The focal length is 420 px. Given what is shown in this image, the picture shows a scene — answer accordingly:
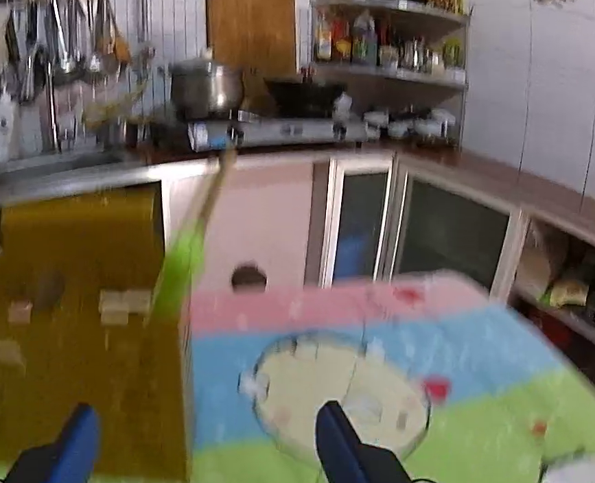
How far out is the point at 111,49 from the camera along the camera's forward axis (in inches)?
51.15

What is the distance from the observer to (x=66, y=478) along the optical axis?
7.3 centimetres

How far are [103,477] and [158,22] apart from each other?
161.5cm

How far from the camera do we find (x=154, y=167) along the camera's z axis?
1061mm

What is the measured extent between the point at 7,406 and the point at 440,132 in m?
1.894

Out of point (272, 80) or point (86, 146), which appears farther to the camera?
point (272, 80)

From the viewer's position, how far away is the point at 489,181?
4.327ft

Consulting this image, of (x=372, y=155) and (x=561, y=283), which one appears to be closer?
(x=561, y=283)

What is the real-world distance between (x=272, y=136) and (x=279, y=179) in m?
0.145

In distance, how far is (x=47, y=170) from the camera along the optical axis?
105.3 cm

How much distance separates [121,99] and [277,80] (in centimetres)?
57.5

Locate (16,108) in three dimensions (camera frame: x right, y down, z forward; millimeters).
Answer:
(-931, -503, 1180)

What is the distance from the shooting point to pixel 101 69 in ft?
4.236

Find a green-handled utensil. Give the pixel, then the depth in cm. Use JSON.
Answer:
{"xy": [183, 264], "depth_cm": 17.7}

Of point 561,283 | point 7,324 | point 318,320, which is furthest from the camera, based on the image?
point 561,283

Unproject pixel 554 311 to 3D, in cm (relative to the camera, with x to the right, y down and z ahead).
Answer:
(84.8, 18.7, 118.0)

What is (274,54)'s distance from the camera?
5.777 ft

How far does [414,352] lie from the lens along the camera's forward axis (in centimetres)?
37.8
